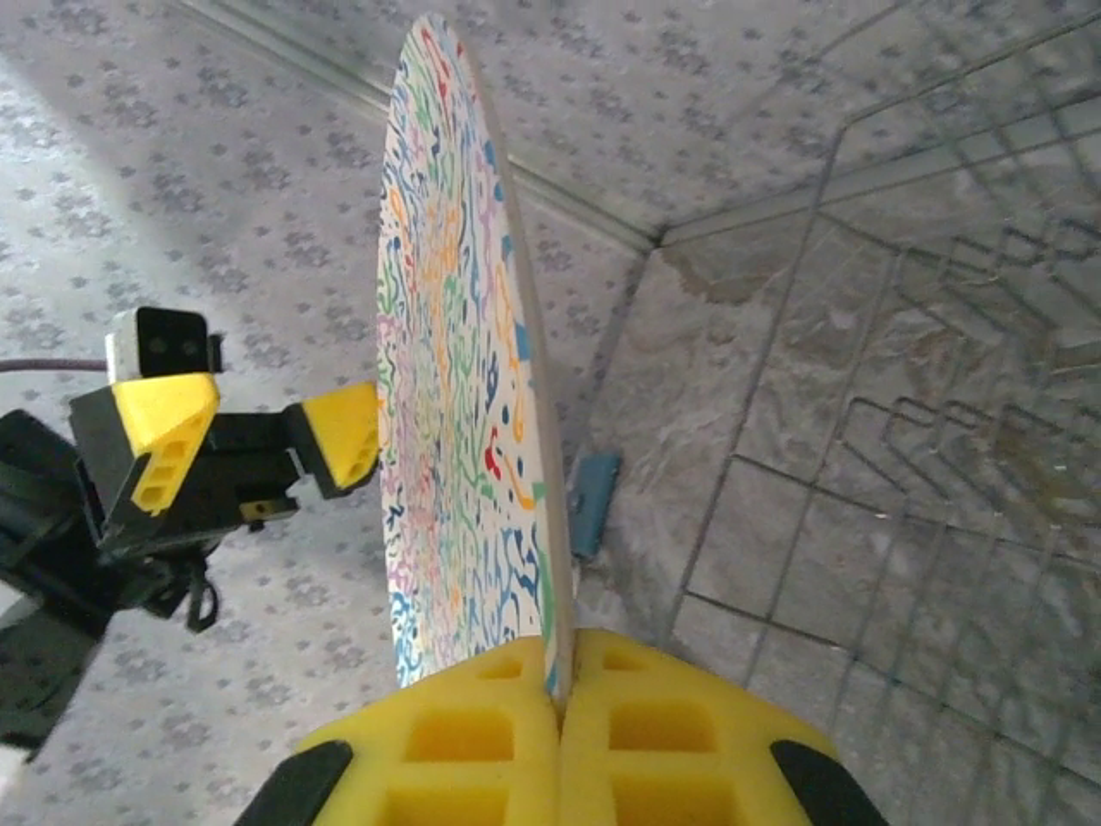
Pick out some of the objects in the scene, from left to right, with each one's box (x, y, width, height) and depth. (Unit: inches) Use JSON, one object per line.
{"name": "blue plastic object", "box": [568, 454, 53, 105], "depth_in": 27.2}
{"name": "metal wire rack", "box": [664, 12, 437, 812], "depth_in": 15.8}

